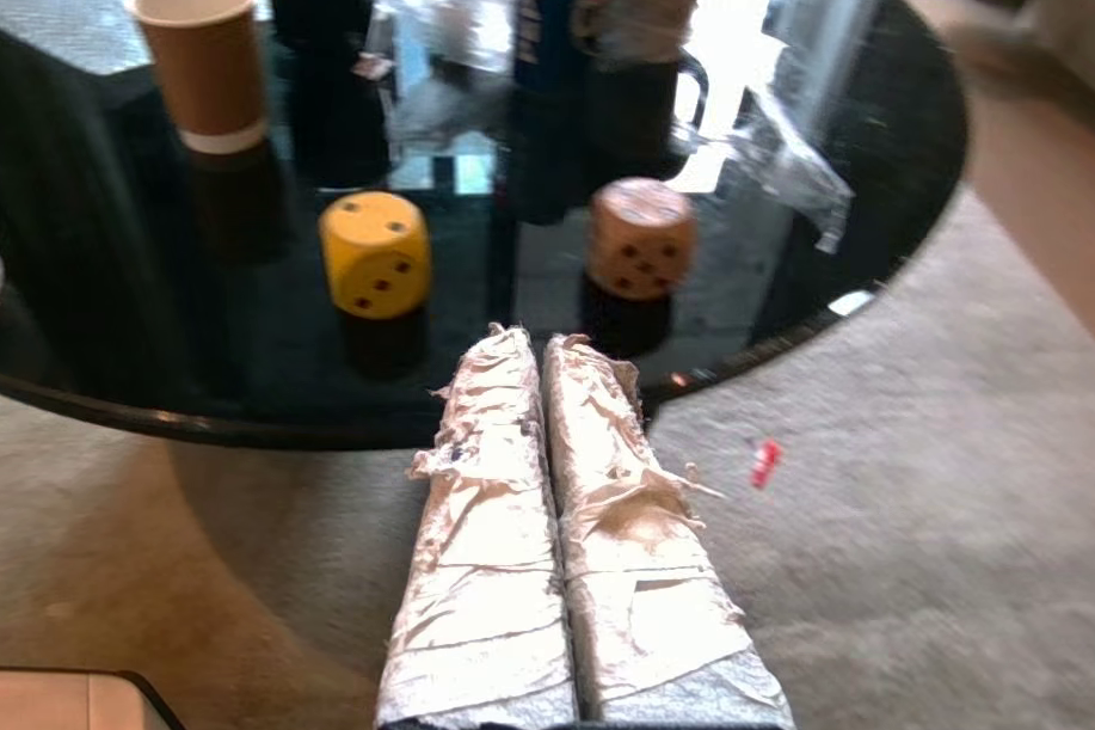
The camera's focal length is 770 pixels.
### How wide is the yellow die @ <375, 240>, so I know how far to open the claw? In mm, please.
Around 54 mm, I'd say.

